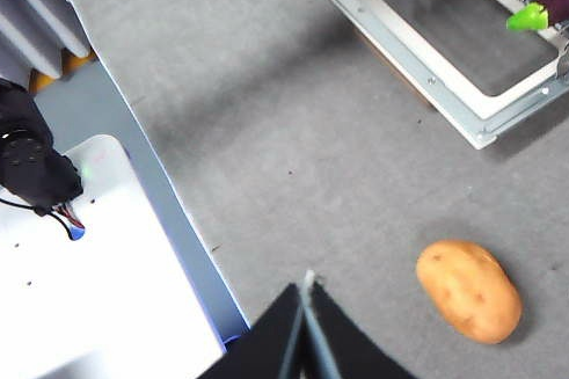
Prompt: Jaw opening for the potato?
Response: That'd be about 0.060 m.

Prompt: How long is the potato please?
Response: 0.090 m or so.

Prompt: What's the depth of the potato in this frame?
Response: 0.412 m, roughly.

